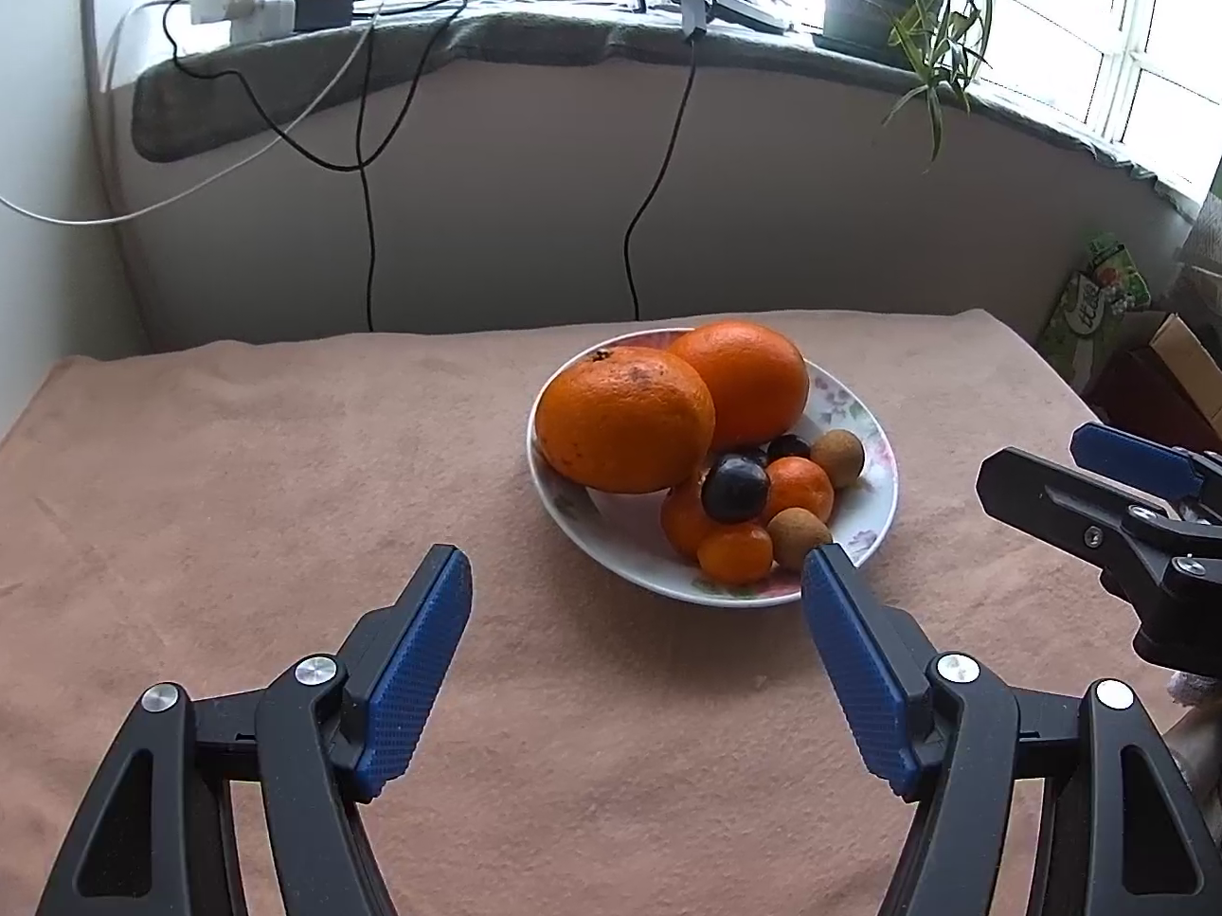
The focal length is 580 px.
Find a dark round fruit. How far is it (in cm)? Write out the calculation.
Position in the image: (734, 491)
Opposite edges: (720, 522), (751, 459)
Apparent span = sqrt((751 - 720)**2 + (522 - 459)**2) = 70 px
Physical span ~ 2.7 cm
Depth = focal length * physical span / apparent span = 580 * 2.7 / 70 = 22.4 cm
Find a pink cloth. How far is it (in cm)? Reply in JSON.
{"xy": [639, 781], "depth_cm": 16.9}
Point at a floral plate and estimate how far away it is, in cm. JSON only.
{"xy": [613, 529], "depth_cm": 23.9}
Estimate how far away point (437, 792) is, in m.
0.157
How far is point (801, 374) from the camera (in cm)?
27.6
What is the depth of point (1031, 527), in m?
0.117
